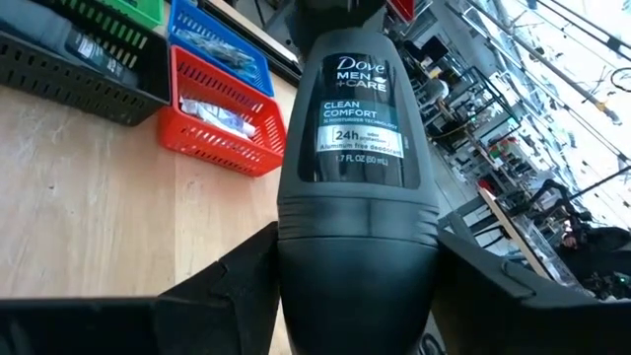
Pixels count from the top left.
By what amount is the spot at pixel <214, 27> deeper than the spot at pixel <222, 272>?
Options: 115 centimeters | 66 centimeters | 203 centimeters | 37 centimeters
37 centimeters
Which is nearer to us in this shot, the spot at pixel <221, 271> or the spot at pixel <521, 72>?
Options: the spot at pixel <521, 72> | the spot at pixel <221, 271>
the spot at pixel <221, 271>
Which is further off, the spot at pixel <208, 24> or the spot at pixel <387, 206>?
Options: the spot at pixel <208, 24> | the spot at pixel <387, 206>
the spot at pixel <208, 24>
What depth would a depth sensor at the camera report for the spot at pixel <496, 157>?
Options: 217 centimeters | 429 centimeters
429 centimeters
